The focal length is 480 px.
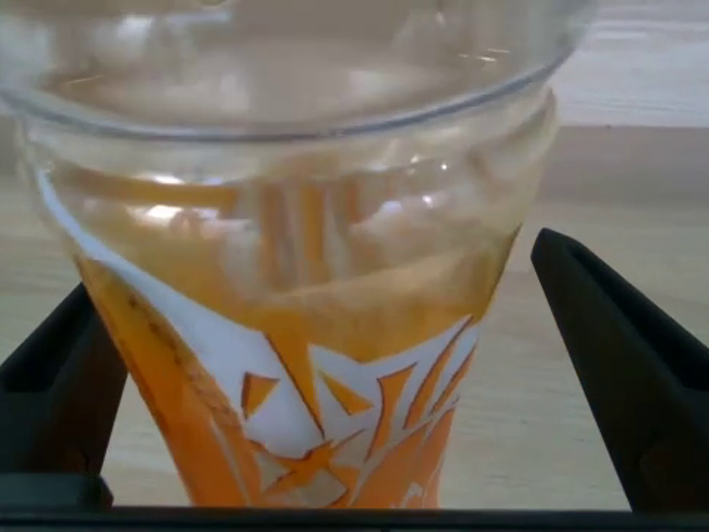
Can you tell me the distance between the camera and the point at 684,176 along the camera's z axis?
353 millimetres

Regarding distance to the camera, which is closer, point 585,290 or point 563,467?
point 585,290

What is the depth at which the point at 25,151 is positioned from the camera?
41.0 centimetres

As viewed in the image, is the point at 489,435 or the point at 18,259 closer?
the point at 489,435

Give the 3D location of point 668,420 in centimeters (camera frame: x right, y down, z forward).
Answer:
(4.9, 2.4, 8.1)

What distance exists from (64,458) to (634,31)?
1.439 ft

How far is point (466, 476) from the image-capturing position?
0.185 metres

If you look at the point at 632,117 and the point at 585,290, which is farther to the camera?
the point at 632,117

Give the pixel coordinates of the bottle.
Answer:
(285, 176)

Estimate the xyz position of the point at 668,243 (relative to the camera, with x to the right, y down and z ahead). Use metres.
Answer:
(0.181, -0.013, 0.297)

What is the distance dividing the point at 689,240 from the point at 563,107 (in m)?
0.161

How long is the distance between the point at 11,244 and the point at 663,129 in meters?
0.498

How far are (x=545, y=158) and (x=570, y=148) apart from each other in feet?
0.097

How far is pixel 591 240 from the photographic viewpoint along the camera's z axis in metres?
0.299

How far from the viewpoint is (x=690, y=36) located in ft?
1.213

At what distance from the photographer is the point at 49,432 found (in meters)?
0.069

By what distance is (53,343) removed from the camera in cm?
8.3

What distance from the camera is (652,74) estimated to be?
1.278 ft
